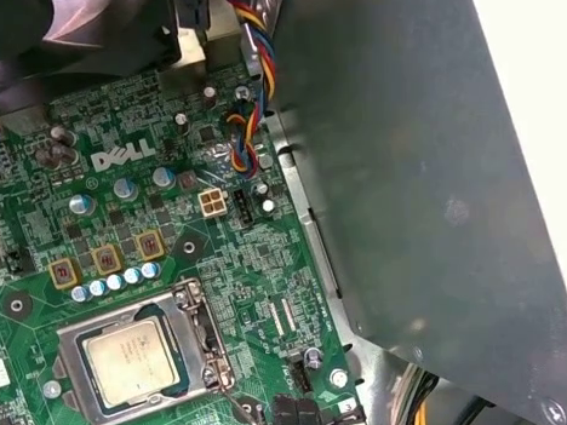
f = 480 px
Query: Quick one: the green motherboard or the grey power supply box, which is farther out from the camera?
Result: the green motherboard
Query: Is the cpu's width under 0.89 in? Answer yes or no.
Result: no
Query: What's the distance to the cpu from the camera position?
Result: 7.8 in
